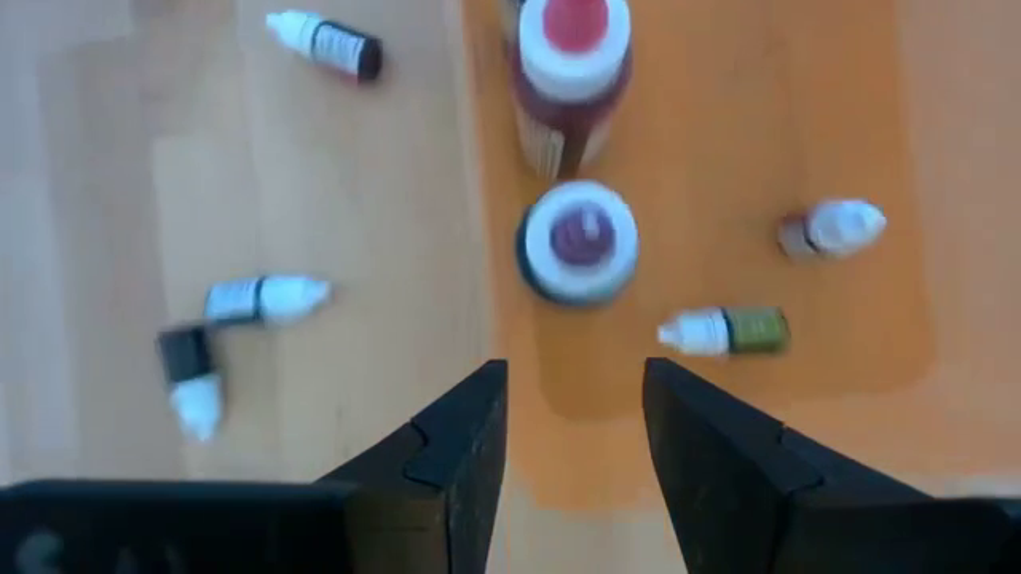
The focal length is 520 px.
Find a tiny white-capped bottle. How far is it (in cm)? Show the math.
Position in the image: (272, 297)
Edge pixels: (206, 300), (329, 297)
Span in pixels = sqrt((329 - 206)^2 + (300 - 297)^2) = 123 px
Actual span: about 4.9 cm
Distance = focal length * actual span / span in pixels = 520 * 4.9 / 123 = 20.7 cm
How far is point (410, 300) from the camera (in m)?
0.224
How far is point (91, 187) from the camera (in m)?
0.231
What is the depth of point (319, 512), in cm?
3.5
